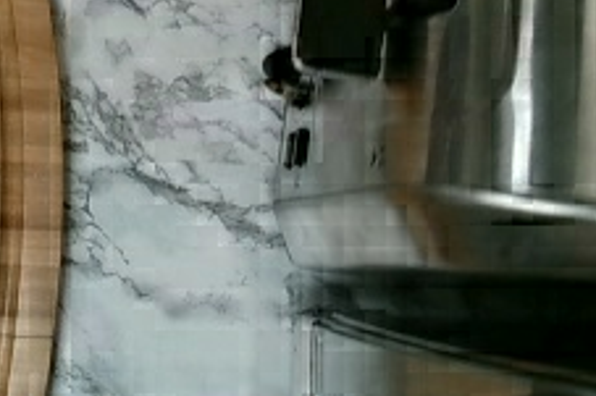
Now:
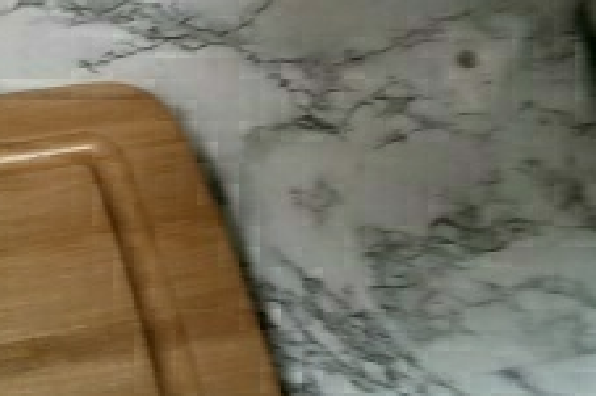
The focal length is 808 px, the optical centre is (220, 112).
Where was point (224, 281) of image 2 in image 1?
[48, 84]
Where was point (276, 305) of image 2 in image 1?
[78, 101]
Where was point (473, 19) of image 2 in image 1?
out of view
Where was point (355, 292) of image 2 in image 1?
[122, 105]
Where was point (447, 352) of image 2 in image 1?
[159, 145]
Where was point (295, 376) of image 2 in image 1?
[77, 138]
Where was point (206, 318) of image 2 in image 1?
[34, 101]
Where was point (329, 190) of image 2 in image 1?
[127, 46]
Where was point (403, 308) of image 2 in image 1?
[144, 118]
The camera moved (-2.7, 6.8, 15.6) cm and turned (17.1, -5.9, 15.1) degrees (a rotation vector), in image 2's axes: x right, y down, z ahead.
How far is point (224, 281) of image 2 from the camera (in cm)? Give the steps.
Same point in image 1: (48, 84)
Lens distortion: small
Corrected for the turn = (48, 84) rotated by (-17.1, 5.9, -15.1) degrees = (159, 363)
Parallax in y = 363 - 281 = 82 px
Pixels from centre = 363 - 112 = 251 px
Depth = (focal length · move down - pixels from centre · move ahead) / parallax = (808 · 6.8 - 251 · 15.6) / 82 = (5494.4 - 3915.6) / 82 = 1578.8 / 82 = 19.3 cm
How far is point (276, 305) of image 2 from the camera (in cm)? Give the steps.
Same point in image 1: (78, 101)
Lens distortion: small
Corrected for the turn = (78, 101) rotated by (-17.1, 5.9, -15.1) degrees = (192, 373)
Parallax in x = 192 - 276 = -84 px
Pixels from centre = 192 - 220 = -28 px
Depth = (focal length · move right - pixels from centre · move ahead) / parallax = (808 · (-2.7) - (-28) · 15.6) / (-84) = (-2181.6 - (-436.8)) / (-84) = -1744.8 / (-84) = 20.8 cm
